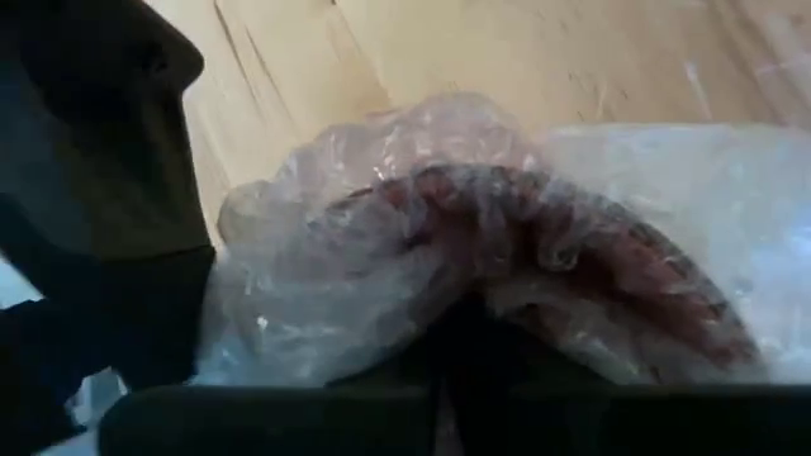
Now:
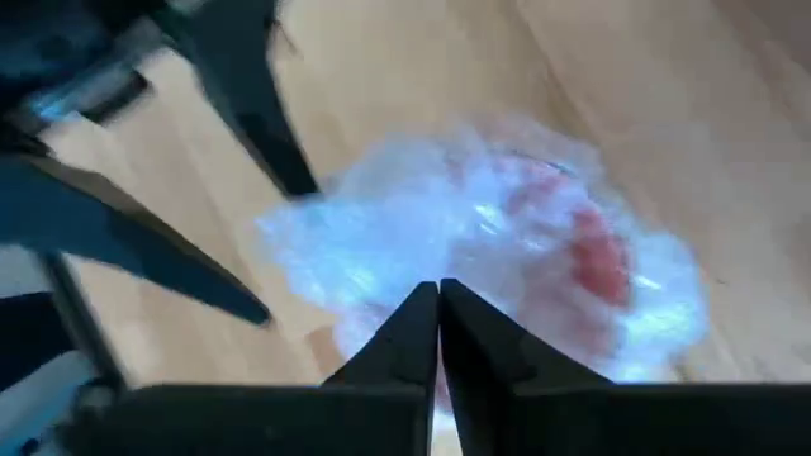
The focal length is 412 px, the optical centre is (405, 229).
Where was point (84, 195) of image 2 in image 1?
moved
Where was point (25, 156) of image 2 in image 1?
moved
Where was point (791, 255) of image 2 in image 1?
out of view
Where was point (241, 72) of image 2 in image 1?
moved
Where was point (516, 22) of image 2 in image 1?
out of view
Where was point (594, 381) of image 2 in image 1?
on the gripper
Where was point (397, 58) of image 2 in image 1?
out of view
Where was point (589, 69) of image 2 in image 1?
out of view
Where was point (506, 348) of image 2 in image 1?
on the gripper
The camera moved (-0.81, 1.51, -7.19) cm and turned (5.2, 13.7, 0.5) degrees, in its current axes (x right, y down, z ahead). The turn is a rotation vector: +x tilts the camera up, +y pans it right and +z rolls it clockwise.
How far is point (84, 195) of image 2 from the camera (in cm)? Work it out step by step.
Match in image 1: it moved, so can't triangulate
Estimated depth ≈ 9.5 cm
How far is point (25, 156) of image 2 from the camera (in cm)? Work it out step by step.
Match in image 1: it moved, so can't triangulate
Estimated depth ≈ 9.0 cm
